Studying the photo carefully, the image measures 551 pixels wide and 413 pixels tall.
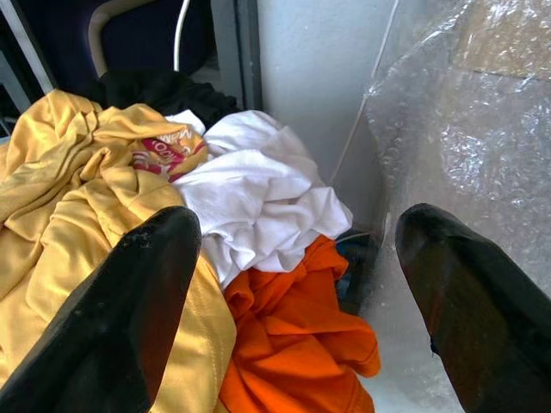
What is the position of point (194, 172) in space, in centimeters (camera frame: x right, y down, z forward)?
(-5.9, -2.3, 24.0)

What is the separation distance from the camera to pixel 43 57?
105.5cm

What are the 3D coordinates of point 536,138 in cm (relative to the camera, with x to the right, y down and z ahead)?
(12.9, -3.4, 17.4)

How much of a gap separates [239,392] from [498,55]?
0.215 meters

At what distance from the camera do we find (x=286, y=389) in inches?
7.40

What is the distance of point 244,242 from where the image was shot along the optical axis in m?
0.222

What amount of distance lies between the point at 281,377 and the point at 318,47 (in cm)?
69.1

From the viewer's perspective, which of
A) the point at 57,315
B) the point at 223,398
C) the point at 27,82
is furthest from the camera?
the point at 27,82

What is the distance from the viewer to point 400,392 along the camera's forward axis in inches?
14.08

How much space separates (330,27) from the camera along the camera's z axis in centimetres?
69.8

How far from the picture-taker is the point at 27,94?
0.971 m

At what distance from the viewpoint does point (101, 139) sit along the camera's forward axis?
29.4cm

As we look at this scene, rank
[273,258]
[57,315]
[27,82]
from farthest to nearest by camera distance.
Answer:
[27,82] > [273,258] > [57,315]

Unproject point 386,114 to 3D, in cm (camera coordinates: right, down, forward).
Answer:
(7.0, -6.0, 23.0)

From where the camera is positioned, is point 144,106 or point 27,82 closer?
point 144,106

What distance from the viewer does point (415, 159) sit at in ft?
0.780

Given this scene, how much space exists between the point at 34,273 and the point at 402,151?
0.787 ft

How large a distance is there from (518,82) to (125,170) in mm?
239

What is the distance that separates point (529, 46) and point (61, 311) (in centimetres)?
20.4

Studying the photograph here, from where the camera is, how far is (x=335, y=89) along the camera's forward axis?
774 mm

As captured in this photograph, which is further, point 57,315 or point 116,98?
point 116,98

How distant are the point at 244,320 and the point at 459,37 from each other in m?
0.198

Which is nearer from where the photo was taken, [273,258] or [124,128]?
[273,258]
